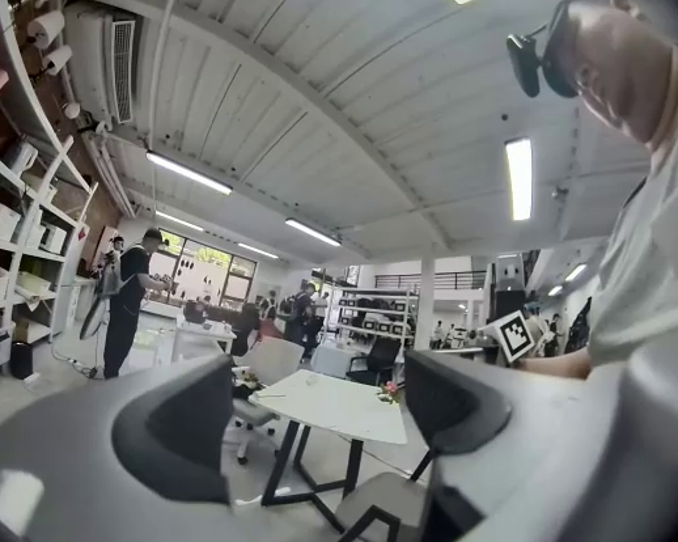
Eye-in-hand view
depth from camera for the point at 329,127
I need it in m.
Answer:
1.44
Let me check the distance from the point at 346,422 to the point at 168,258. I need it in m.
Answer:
5.88
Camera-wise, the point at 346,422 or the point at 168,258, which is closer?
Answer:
point at 346,422
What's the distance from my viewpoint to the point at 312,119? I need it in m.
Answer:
1.57
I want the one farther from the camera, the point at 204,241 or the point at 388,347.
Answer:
point at 204,241
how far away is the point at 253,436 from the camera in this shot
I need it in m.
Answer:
1.31
